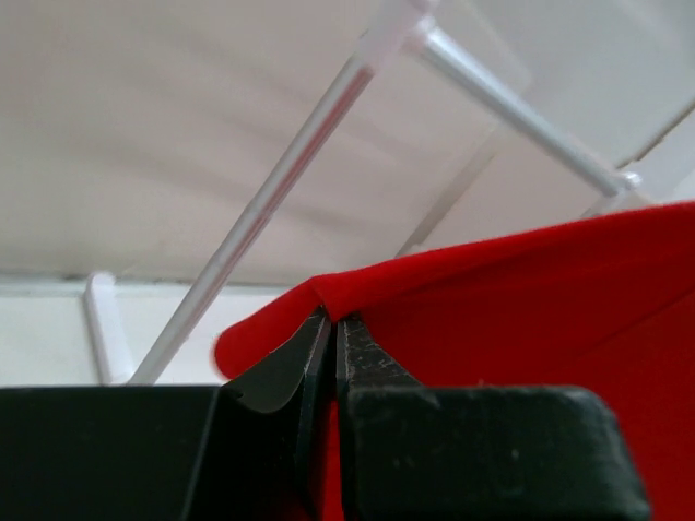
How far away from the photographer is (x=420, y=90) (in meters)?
0.658

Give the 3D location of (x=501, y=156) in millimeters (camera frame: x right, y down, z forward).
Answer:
(309, -209, 857)

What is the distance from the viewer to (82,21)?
380 mm

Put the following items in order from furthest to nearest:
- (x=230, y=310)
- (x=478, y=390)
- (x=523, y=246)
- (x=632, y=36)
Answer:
(x=632, y=36)
(x=230, y=310)
(x=523, y=246)
(x=478, y=390)

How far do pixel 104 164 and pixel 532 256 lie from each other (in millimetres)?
498

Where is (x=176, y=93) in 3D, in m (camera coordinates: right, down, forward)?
(-0.187, -0.183, 0.469)

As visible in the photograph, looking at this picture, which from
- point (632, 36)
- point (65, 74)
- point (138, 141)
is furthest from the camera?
point (632, 36)

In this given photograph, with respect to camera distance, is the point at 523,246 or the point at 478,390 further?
the point at 523,246

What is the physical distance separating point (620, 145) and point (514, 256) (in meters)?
1.379

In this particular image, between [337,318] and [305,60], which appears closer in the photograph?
[337,318]

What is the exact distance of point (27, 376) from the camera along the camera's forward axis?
17.71 inches

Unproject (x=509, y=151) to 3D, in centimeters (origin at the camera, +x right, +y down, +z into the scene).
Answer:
(32.2, -21.7, 84.5)

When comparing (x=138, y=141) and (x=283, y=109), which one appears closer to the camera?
(x=138, y=141)

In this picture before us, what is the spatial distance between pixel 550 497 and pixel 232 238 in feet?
1.122

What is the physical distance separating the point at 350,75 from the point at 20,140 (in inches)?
14.00

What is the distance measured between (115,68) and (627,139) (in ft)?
4.399

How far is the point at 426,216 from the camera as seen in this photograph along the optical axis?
947 millimetres

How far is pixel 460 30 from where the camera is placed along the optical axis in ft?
2.073

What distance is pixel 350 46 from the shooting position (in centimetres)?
53.2

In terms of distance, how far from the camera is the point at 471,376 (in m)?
0.149

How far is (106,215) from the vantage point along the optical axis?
0.536 metres

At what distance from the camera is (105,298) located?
0.545 m

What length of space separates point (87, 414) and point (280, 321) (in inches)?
4.41
